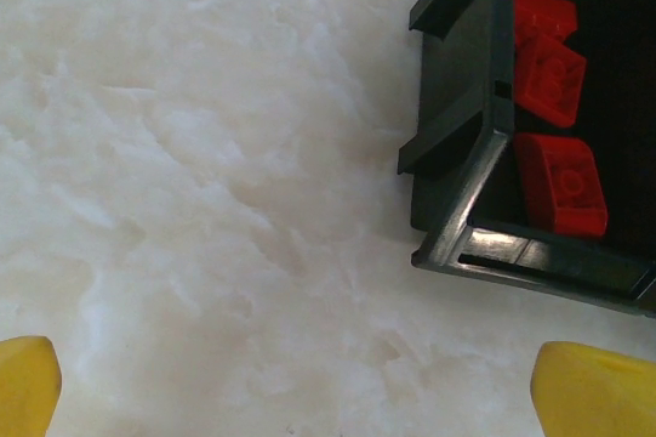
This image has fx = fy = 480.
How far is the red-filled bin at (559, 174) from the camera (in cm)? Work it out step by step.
True size: about 3.6 cm
Opposite edges: (524, 193), (598, 178)
Apparent size = sqrt((598 - 524)^2 + (193 - 178)^2) = 76 px
Distance from the camera = focal length * true size / apparent size = 480 * 3.6 / 76 = 22.7 cm
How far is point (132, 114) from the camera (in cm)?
21.6
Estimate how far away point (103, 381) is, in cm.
17.8
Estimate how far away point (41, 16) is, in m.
0.22
